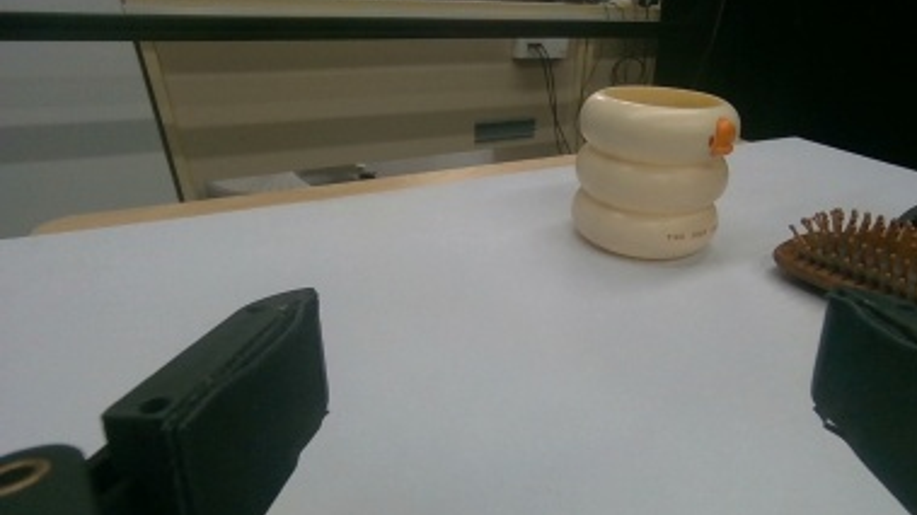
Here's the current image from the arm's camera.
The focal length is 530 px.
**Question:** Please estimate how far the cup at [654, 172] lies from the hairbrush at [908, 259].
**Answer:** 0.150m

